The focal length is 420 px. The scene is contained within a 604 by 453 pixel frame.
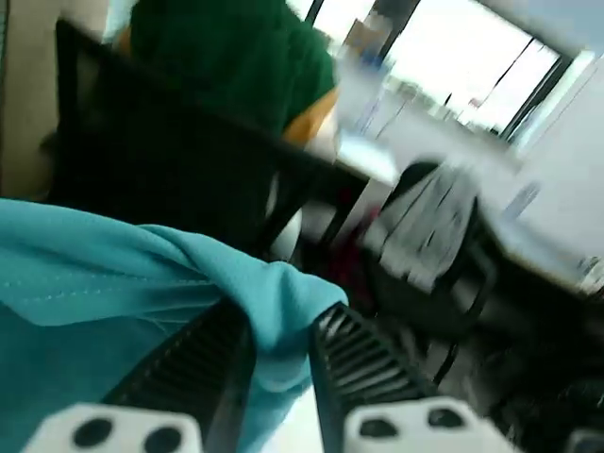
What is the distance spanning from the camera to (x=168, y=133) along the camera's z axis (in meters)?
0.74

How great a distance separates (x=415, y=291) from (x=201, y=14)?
135.7 centimetres

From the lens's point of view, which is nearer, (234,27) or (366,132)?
(234,27)

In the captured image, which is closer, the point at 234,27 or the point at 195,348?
the point at 195,348

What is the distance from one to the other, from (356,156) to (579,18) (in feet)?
4.07

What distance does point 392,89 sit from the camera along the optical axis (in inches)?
83.48

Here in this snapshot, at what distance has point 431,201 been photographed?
6.087 ft

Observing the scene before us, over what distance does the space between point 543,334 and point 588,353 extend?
0.24 m

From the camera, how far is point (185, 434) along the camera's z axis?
70 mm

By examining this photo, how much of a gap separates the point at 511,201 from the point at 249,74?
1.88 meters

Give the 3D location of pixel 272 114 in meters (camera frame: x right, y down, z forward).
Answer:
(-0.071, -0.202, 0.765)

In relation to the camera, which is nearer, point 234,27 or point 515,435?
point 234,27

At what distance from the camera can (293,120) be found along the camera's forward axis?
2.620ft

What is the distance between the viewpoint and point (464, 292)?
1974 millimetres

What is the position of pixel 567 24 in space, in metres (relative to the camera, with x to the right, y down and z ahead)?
(1.187, -0.942, 1.970)

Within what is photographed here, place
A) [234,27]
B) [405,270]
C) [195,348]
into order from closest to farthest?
[195,348]
[234,27]
[405,270]

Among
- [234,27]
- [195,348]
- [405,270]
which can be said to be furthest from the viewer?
[405,270]

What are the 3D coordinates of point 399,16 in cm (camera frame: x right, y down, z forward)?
(42.1, -100.7, 204.3)

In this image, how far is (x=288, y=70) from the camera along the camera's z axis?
0.76 meters

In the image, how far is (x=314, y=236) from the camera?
2343mm

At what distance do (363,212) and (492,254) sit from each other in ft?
2.05

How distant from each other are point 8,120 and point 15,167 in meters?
0.15

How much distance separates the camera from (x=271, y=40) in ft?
2.39
